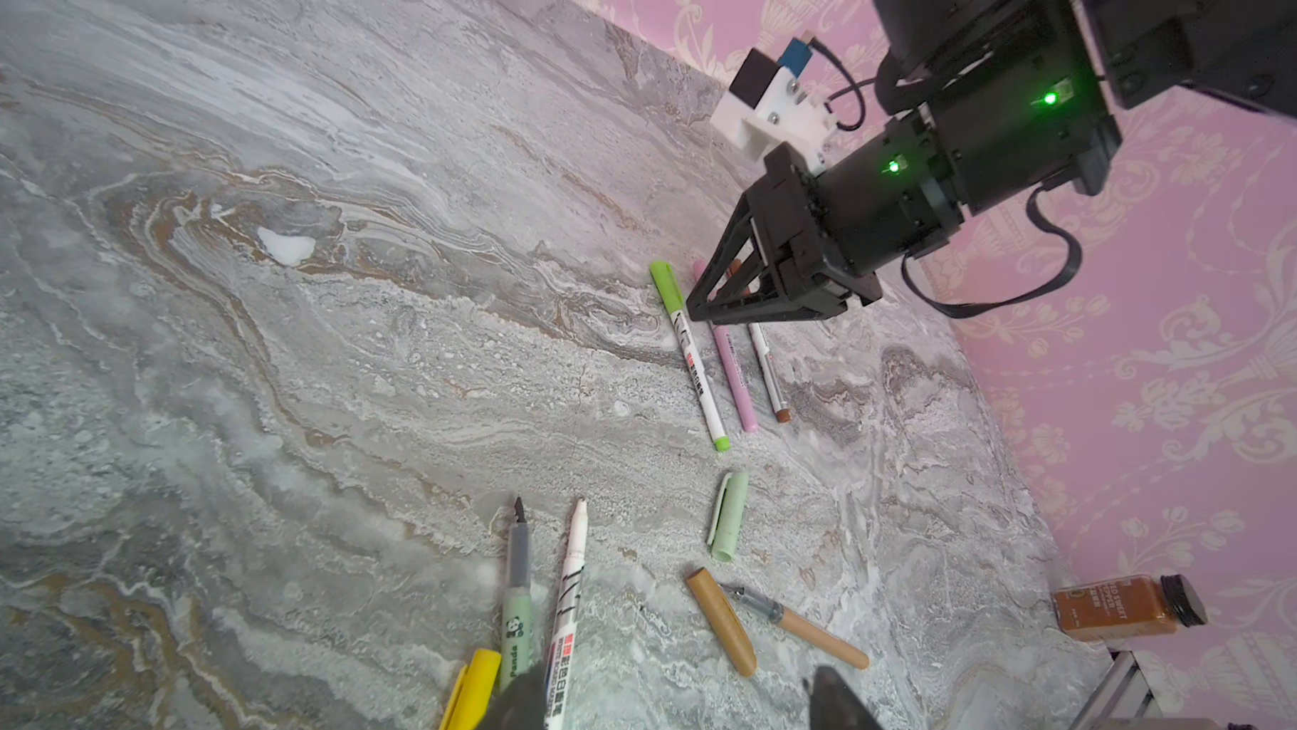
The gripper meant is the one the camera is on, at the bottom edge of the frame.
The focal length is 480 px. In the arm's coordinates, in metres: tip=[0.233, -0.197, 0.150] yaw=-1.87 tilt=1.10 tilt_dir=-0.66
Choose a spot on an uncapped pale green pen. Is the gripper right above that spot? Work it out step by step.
Uncapped pale green pen: pixel (517, 591)
Going straight down, the gripper lands at: (479, 708)
Offset right in the image: about 0.006 m
Offset up in the image: about 0.042 m
Image right, in the arm's axes = (cos(yaw), sin(yaw)) = (cos(-1.87), sin(-1.87)) = (-0.295, -0.956)
Image up, in the arm's axes = (-sin(yaw), cos(yaw)) = (0.956, -0.295)
Move = offset right * image right + offset up * image up = 0.006 * (-0.295, -0.956) + 0.042 * (0.956, -0.295) = (0.038, -0.018) m
New position = tip + move = (0.233, -0.197) + (0.038, -0.018) = (0.271, -0.215) m
Distance to move = sqrt(0.038^2 + (-0.018)^2) = 0.042 m
Lined up (within 0.02 m)? 0.042 >= 0.02, so no
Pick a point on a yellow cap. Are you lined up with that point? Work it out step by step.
Yellow cap: pixel (466, 703)
Going straight down, the gripper lands at: (479, 708)
Offset right in the image: about -0.007 m
Offset up in the image: about 0.002 m
Image right, in the arm's axes = (cos(yaw), sin(yaw)) = (cos(-1.87), sin(-1.87)) = (-0.295, -0.956)
Image up, in the arm's axes = (-sin(yaw), cos(yaw)) = (0.956, -0.295)
Move = offset right * image right + offset up * image up = -0.007 * (-0.295, -0.956) + 0.002 * (0.956, -0.295) = (0.004, 0.006) m
New position = tip + move = (0.233, -0.197) + (0.004, 0.006) = (0.237, -0.191) m
Distance to move = sqrt(0.004^2 + 0.006^2) = 0.007 m
Lined up (within 0.02 m)? 0.007 < 0.02, so yes
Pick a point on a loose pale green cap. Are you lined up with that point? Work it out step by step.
Loose pale green cap: pixel (728, 515)
Going straight down, the gripper lands at: (479, 708)
Offset right in the image: about 0.128 m
Offset up in the image: about 0.096 m
Image right, in the arm's axes = (cos(yaw), sin(yaw)) = (cos(-1.87), sin(-1.87)) = (-0.295, -0.956)
Image up, in the arm's axes = (-sin(yaw), cos(yaw)) = (0.956, -0.295)
Move = offset right * image right + offset up * image up = 0.128 * (-0.295, -0.956) + 0.096 * (0.956, -0.295) = (0.054, -0.151) m
New position = tip + move = (0.233, -0.197) + (0.054, -0.151) = (0.287, -0.348) m
Distance to move = sqrt(0.054^2 + (-0.151)^2) = 0.160 m
Lined up (within 0.02 m)? 0.160 >= 0.02, so no
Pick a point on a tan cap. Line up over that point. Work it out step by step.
Tan cap: pixel (720, 622)
Going straight down, the gripper lands at: (479, 708)
Offset right in the image: about 0.118 m
Offset up in the image: about 0.038 m
Image right, in the arm's axes = (cos(yaw), sin(yaw)) = (cos(-1.87), sin(-1.87)) = (-0.295, -0.956)
Image up, in the arm's axes = (-sin(yaw), cos(yaw)) = (0.956, -0.295)
Move = offset right * image right + offset up * image up = 0.118 * (-0.295, -0.956) + 0.038 * (0.956, -0.295) = (0.002, -0.124) m
New position = tip + move = (0.233, -0.197) + (0.002, -0.124) = (0.235, -0.321) m
Distance to move = sqrt(0.002^2 + (-0.124)^2) = 0.124 m
Lined up before moving (within 0.02 m)? 0.124 >= 0.02, so no
